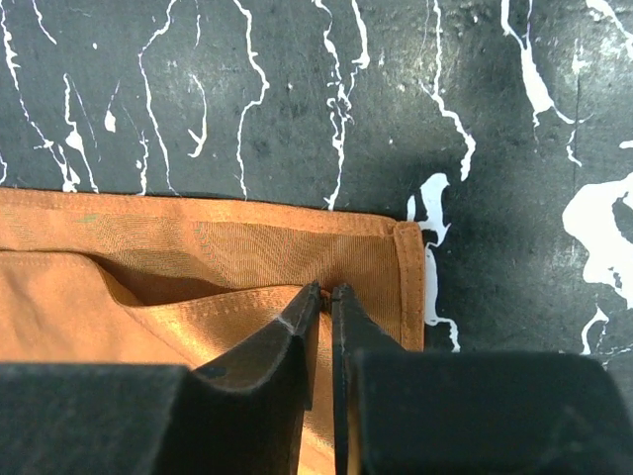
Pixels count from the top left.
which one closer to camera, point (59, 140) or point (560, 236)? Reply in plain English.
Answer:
Point (560, 236) is nearer.
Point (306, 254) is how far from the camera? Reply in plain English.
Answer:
0.151m or so.
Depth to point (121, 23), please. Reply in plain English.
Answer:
Roughly 0.149m from the viewpoint.
